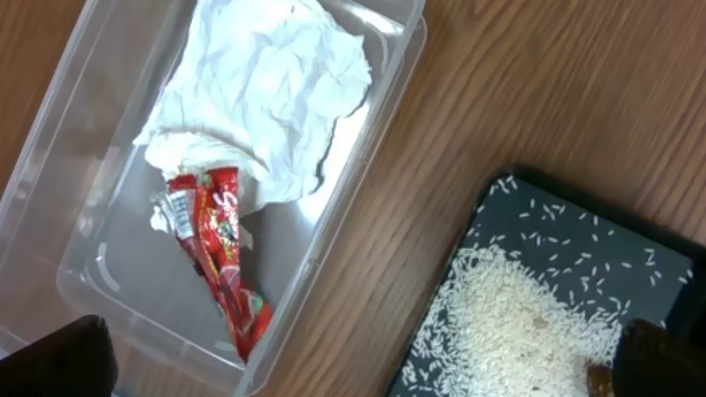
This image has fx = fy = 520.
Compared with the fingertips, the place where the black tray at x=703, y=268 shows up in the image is higher.
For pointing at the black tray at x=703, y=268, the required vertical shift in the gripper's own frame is down.
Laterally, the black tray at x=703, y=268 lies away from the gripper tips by 234 millimetres right.
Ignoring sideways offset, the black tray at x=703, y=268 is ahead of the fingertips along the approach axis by 222 millimetres.
